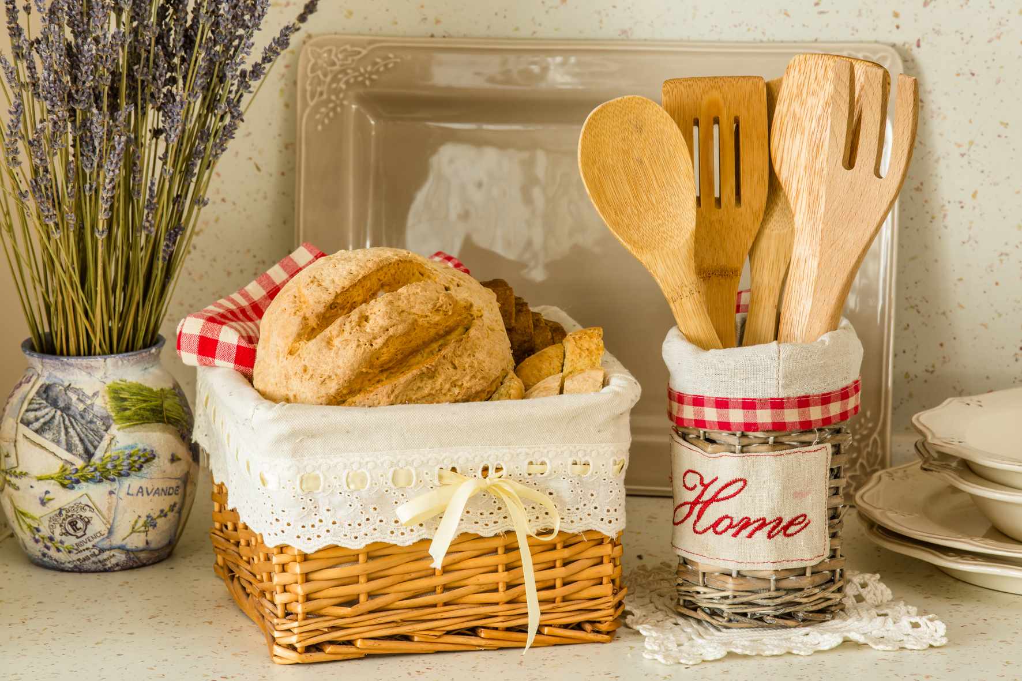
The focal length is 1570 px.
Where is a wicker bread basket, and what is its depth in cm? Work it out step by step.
Pixel: (401, 559)
Opposite edges: (214, 516), (622, 519)
Apparent span = sqrt((622 - 214)**2 + (519 - 516)**2) = 408 px
Actual span ~ 22.7 cm
Distance = focal length * actual span / apparent span = 1570 * 22.7 / 408 = 87.4 cm
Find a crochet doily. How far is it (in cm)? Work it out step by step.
Pixel: (821, 636)
Opposite edges: (624, 621), (943, 627)
Apparent span = sqrt((943 - 624)**2 + (627 - 621)**2) = 319 px
Actual span ~ 18.5 cm
Distance = focal length * actual span / apparent span = 1570 * 18.5 / 319 = 91.1 cm
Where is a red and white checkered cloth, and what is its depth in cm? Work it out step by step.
Pixel: (245, 313)
Opposite edges: (178, 352), (442, 252)
Apparent span = sqrt((442 - 178)**2 + (352 - 252)**2) = 282 px
Actual span ~ 17.1 cm
Distance = focal length * actual span / apparent span = 1570 * 17.1 / 282 = 95.2 cm
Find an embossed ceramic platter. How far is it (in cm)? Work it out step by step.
Pixel: (529, 191)
Opposite edges: (300, 76), (889, 355)
Apparent span = sqrt((889 - 300)**2 + (355 - 76)**2) = 652 px
Actual span ~ 48.4 cm
Distance = focal length * actual span / apparent span = 1570 * 48.4 / 652 = 116.5 cm
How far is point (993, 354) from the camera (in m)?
1.187
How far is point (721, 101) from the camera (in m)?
0.920
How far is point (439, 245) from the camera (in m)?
1.179
